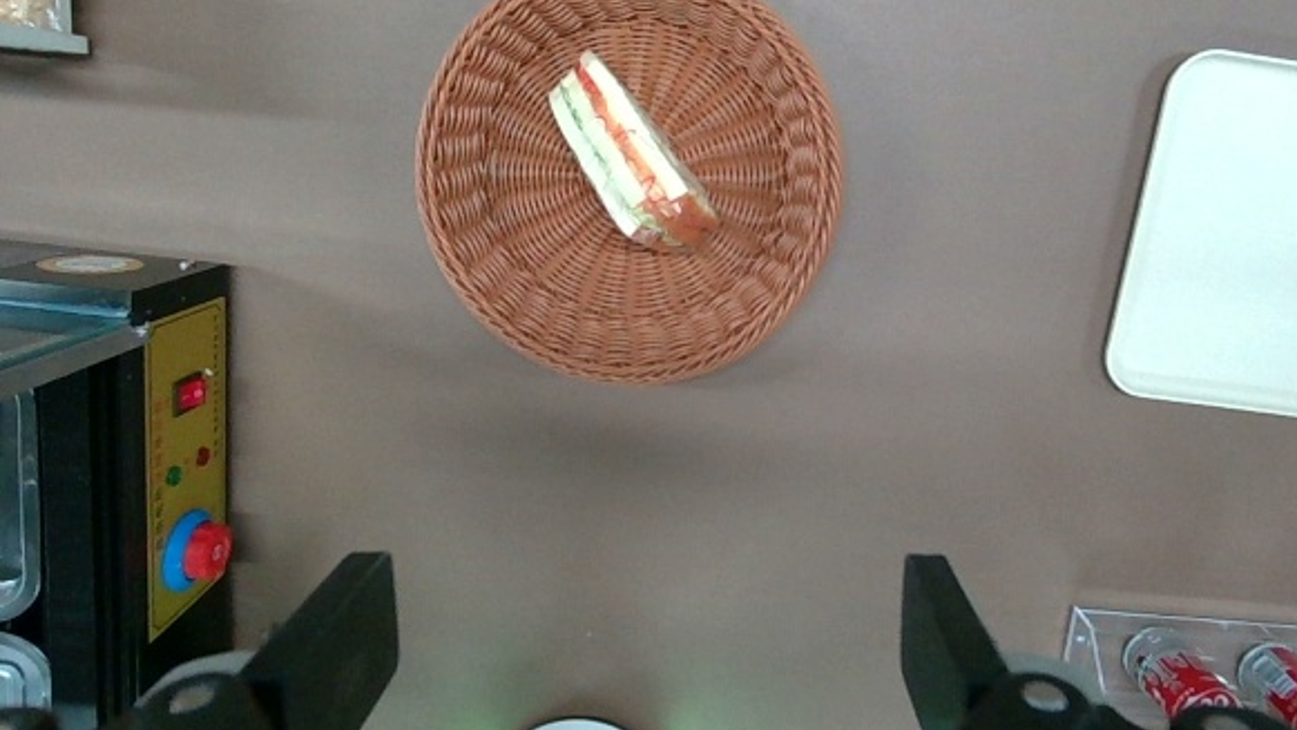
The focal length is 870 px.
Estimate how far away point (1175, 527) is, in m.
0.705
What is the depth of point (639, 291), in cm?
65.1
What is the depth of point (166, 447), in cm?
59.0
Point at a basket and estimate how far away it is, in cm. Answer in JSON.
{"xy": [483, 224], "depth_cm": 63.3}
